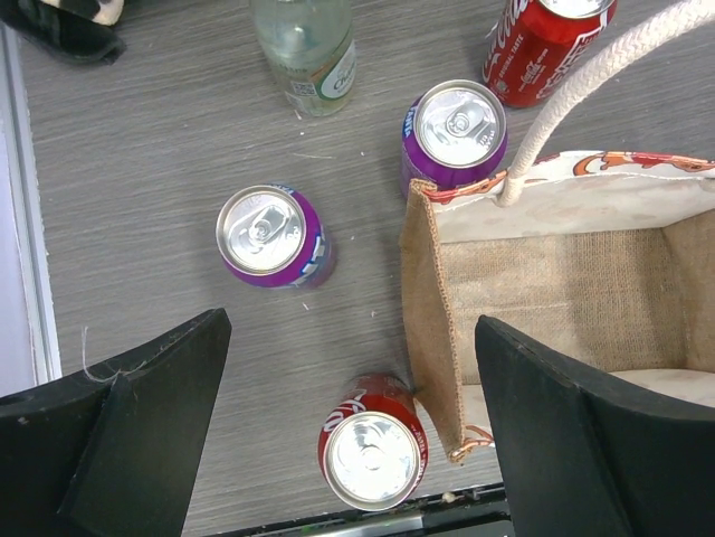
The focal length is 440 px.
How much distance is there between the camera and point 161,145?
38.8cm

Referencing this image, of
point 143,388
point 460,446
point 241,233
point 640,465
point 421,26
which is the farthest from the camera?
point 421,26

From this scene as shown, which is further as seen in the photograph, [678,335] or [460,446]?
[678,335]

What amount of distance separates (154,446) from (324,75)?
275mm

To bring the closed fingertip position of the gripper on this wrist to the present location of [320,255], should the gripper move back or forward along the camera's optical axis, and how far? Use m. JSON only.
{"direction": "forward", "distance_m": 0.132}

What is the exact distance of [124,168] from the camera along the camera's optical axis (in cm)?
38.8

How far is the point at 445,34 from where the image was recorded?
0.38m

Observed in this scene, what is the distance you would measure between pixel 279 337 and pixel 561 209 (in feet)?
0.77

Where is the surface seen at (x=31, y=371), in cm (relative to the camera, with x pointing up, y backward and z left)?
(-8.9, -37.7, 28.5)

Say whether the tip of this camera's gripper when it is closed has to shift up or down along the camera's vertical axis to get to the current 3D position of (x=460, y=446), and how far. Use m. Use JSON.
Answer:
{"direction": "down", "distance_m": 0.064}

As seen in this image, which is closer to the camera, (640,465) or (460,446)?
(640,465)

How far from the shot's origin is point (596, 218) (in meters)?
0.32

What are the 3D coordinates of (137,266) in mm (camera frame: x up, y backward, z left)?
(3, -380, 192)

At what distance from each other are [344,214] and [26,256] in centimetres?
28.7

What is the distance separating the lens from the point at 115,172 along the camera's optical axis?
0.39 metres

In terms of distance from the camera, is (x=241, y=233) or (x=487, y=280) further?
(x=487, y=280)

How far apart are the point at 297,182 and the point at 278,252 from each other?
0.447ft

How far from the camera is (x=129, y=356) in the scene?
0.10 metres

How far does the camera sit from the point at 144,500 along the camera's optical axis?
0.299ft

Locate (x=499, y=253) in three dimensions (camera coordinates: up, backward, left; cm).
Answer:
(1.4, -36.1, -11.8)

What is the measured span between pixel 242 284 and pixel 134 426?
29.2cm

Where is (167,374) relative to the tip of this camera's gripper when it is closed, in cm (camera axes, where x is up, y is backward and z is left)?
(-0.7, 4.9, 4.2)

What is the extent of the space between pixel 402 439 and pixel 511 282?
176 mm

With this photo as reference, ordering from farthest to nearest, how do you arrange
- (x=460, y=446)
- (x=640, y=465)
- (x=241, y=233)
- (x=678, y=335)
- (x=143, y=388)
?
(x=678, y=335) > (x=241, y=233) > (x=460, y=446) > (x=143, y=388) > (x=640, y=465)

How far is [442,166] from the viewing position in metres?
0.26

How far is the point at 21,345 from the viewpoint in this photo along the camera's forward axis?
0.38 m

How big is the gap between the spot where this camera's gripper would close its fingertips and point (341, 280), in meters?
0.22
